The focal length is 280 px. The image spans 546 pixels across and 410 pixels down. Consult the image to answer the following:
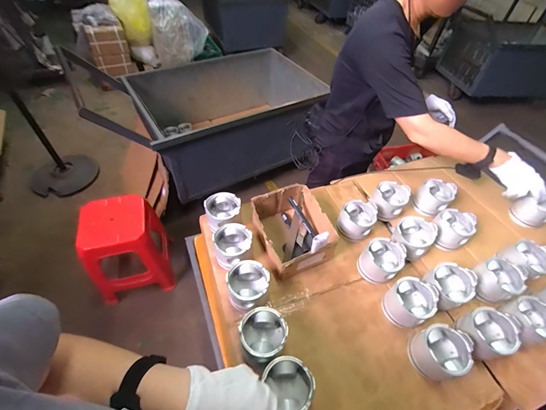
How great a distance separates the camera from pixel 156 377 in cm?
33.3

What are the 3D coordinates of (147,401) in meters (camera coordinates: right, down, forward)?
(-0.142, 0.221, 0.318)

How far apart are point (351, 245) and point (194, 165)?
1.097 meters

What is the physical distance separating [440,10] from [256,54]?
163.3 centimetres

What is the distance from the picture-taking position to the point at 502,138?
1.131 meters

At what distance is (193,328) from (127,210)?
0.792 meters

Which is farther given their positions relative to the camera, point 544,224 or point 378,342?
point 544,224

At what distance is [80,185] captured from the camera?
6.425ft

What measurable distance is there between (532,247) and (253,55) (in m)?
2.042

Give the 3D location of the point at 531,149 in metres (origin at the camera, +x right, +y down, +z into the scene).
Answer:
(0.985, -0.210, 1.073)

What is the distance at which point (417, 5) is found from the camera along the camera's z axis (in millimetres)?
755

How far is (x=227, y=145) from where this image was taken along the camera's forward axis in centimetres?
158.2

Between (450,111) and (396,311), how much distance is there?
80.2 cm

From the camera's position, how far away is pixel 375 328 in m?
0.632

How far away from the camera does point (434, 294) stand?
2.018ft

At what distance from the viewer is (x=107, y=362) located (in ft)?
1.122

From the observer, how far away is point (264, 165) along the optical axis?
1772mm

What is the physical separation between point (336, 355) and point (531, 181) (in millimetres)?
718

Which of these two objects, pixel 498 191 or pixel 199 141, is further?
pixel 199 141

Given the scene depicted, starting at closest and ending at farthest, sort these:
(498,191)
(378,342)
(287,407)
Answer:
(287,407) < (378,342) < (498,191)

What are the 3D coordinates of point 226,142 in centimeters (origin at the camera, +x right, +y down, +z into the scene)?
(-25.9, -34.6, 157.2)

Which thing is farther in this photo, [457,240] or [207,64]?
[207,64]

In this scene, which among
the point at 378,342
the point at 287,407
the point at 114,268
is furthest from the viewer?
the point at 114,268
